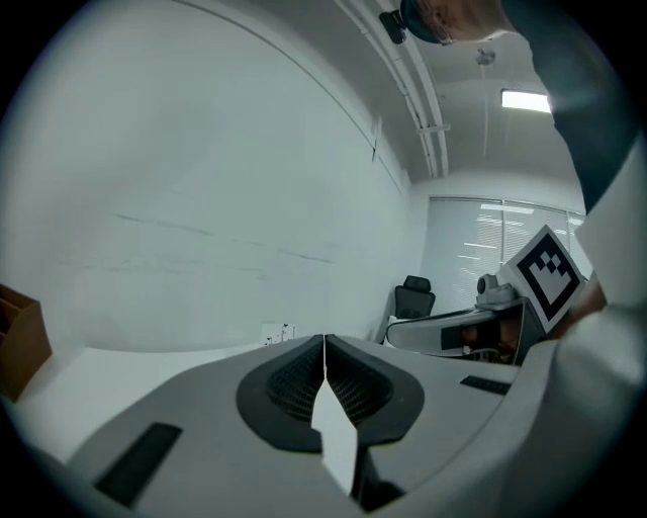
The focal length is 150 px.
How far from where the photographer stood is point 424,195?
6.569 feet

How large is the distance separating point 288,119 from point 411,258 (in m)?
2.12

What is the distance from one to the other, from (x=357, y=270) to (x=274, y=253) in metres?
0.72

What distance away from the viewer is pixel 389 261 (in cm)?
164.7

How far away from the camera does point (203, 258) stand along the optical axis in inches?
17.64

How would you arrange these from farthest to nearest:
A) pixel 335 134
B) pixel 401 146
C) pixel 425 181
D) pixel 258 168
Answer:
pixel 425 181
pixel 401 146
pixel 335 134
pixel 258 168

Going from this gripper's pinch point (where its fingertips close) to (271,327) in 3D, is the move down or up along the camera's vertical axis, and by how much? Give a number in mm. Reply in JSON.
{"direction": "down", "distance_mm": 106}

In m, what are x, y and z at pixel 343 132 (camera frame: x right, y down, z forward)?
(0.136, -0.879, 0.866)

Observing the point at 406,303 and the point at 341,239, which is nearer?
the point at 341,239

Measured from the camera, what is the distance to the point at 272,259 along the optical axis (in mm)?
650

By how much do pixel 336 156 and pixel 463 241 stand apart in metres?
1.98

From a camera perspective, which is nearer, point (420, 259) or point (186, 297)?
point (186, 297)

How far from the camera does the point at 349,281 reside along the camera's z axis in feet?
3.64

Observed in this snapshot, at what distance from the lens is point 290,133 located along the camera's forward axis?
1.990 feet

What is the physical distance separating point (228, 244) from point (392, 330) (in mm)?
573

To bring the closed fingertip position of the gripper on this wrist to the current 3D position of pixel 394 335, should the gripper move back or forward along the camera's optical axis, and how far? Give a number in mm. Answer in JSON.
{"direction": "forward", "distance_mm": 22}

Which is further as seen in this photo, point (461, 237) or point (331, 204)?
point (461, 237)

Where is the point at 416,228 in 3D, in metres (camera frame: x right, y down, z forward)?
(1.361, -0.465, 2.025)

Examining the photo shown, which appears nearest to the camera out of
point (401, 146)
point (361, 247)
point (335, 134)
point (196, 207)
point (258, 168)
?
point (196, 207)

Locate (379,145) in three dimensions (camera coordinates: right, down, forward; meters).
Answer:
(0.559, -1.144, 1.263)

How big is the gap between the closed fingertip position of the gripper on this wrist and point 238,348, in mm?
457

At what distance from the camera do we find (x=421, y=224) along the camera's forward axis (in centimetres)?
198.7

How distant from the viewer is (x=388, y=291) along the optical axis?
177.8 centimetres

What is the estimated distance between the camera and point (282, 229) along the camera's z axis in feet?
2.19

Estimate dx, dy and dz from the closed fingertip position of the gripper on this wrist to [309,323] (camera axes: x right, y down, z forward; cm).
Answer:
(-8.9, 32.3, 75.2)

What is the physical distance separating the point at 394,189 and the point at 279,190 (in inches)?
59.83

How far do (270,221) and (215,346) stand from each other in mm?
564
